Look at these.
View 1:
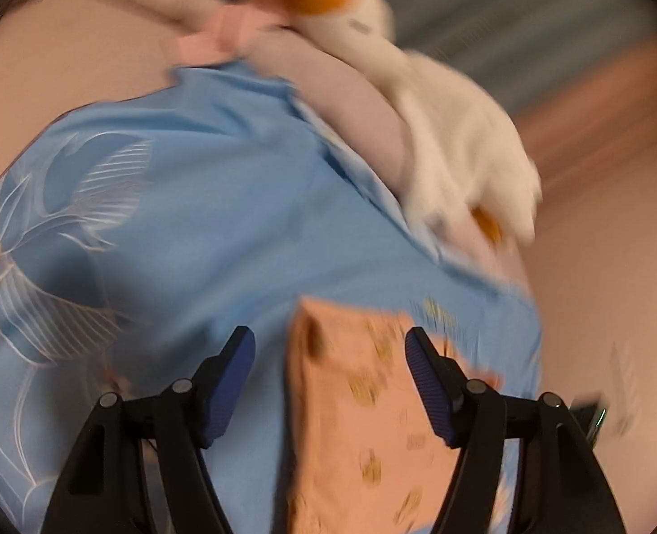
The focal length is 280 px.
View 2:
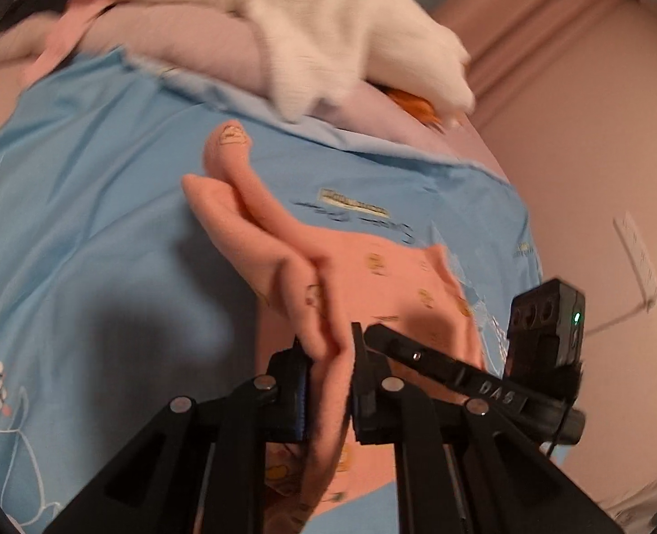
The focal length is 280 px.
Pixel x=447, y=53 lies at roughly 14.3 inches from the camera.
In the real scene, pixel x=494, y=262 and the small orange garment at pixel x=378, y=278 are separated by 14.4 inches, point to point.
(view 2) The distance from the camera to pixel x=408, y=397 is 2.8 inches.
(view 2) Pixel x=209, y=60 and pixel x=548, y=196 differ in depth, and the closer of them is pixel x=209, y=60.
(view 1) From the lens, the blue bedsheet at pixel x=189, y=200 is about 6.8 inches away.
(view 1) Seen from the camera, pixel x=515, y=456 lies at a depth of 16.1 inches.
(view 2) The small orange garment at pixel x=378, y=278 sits 10.6 inches from the camera.
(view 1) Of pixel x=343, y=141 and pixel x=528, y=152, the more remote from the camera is pixel x=528, y=152.
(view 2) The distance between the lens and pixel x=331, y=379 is 3.3 inches.
